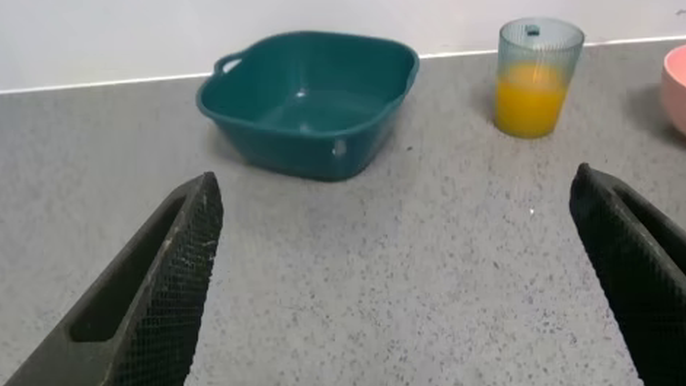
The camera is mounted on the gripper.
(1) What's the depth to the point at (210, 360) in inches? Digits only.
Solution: 13.7
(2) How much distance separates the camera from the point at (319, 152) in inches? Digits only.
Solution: 17.7
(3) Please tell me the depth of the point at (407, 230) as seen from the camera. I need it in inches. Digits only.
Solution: 17.0
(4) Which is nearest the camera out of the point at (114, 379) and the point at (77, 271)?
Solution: point at (114, 379)
